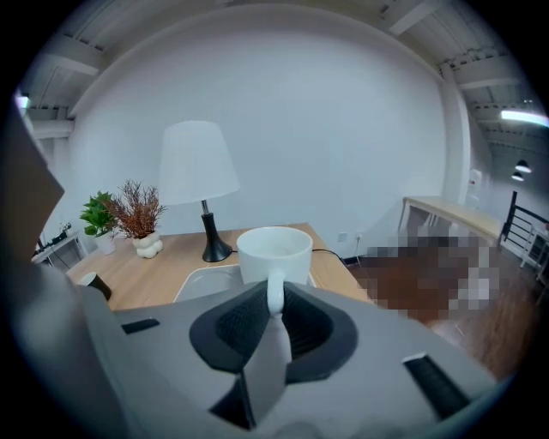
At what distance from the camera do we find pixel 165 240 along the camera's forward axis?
48.2 centimetres

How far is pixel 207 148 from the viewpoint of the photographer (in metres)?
0.23

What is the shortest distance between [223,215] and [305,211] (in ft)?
2.03

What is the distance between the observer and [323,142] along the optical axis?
0.78 metres

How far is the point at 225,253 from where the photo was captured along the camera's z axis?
37.3 centimetres

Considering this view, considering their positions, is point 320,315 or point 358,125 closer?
point 320,315

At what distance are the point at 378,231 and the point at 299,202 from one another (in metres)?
0.83

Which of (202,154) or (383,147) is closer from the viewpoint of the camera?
(202,154)

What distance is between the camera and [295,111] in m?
0.71

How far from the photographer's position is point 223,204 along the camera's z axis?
90.8 centimetres

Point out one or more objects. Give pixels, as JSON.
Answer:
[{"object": "white cup", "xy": [273, 251]}]

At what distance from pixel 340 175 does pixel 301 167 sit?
0.29 m

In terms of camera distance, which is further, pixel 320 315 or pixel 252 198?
pixel 252 198

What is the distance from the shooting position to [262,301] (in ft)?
0.29

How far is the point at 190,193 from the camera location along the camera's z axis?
223 mm

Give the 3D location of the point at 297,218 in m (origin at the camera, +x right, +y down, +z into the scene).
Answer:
(0.158, 0.004, 0.965)

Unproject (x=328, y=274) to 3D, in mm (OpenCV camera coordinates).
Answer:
(122, 135, 278)

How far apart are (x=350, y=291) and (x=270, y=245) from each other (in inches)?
8.42
